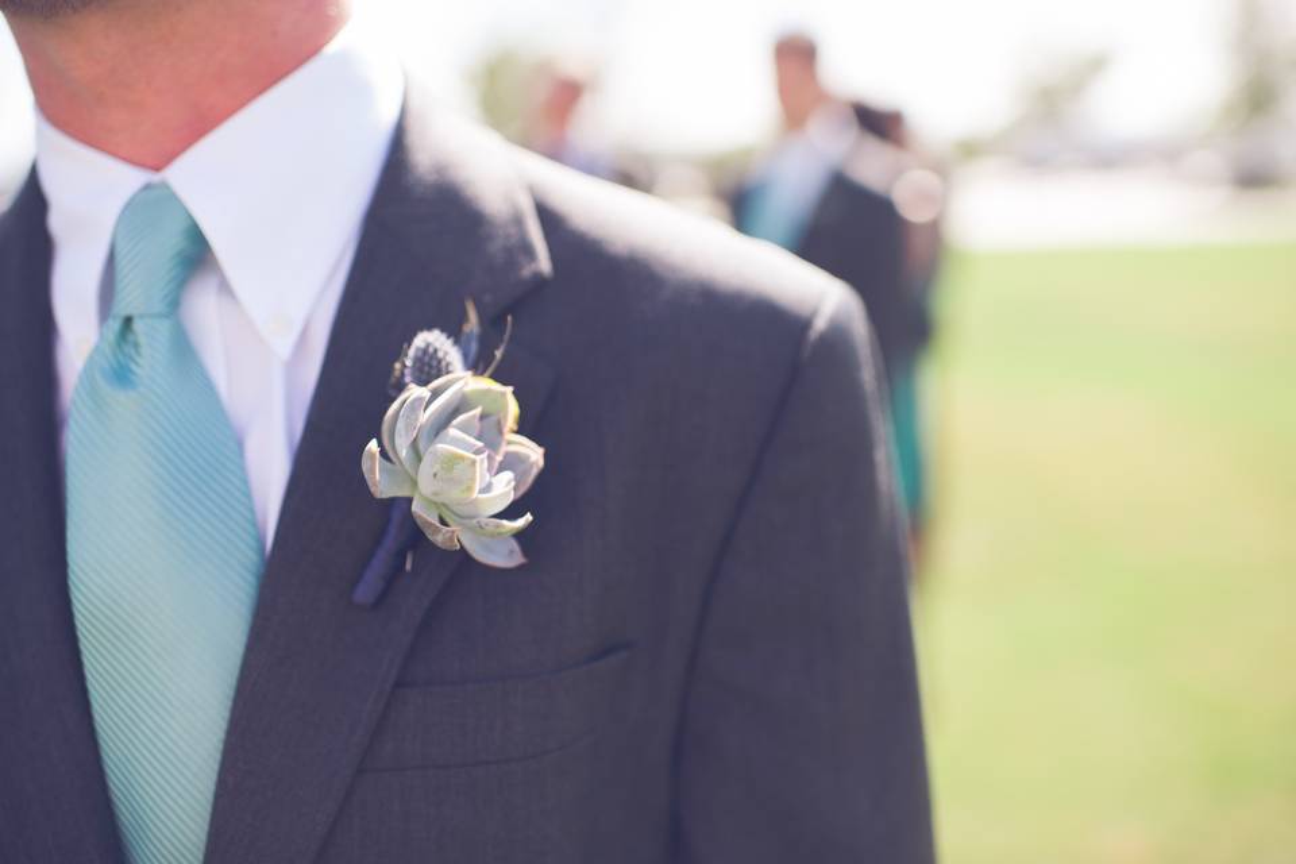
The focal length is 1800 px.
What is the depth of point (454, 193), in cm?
77.4
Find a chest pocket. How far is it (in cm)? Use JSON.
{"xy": [496, 717], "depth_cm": 72.2}
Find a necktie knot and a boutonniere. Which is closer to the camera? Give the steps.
Necktie knot: pixel (153, 253), depth ≈ 76.0 cm
Boutonniere: pixel (450, 452), depth ≈ 66.9 cm
Compare the depths: 66.9 < 76.0
Closer to the camera: boutonniere
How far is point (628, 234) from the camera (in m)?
0.789
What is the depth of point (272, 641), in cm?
70.6
